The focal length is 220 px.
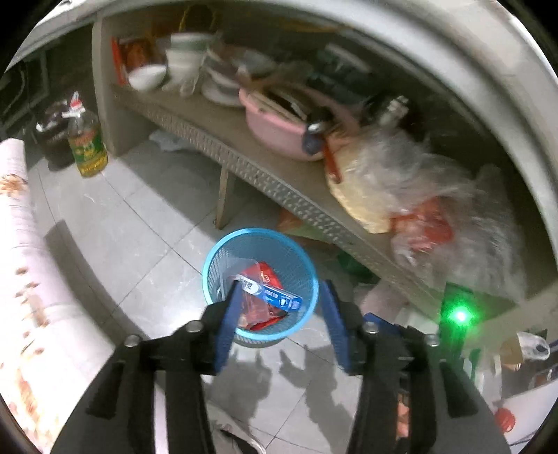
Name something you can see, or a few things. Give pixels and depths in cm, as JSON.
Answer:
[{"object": "floor", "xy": [140, 217], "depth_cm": 64.0}]

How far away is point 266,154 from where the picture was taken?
0.41m

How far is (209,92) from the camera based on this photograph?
0.45m

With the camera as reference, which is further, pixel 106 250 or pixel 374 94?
pixel 106 250

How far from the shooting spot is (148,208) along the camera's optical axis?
2.185 ft

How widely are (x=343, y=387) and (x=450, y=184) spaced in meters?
0.65

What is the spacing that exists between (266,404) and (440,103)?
3.198 ft

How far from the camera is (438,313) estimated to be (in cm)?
37.1

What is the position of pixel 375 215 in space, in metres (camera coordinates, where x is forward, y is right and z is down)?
(0.361, 0.176, -0.036)

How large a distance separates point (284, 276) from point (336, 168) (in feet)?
1.21

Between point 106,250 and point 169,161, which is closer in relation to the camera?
point 106,250

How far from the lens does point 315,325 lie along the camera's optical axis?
63.8cm

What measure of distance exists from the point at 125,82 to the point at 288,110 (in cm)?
60.5

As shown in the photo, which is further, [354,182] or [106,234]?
[106,234]

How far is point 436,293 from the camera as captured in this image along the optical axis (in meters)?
0.36

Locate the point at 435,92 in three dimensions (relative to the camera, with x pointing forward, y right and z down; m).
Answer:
(0.365, 0.424, -0.388)

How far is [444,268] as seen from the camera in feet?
0.99

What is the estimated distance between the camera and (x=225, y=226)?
0.72m
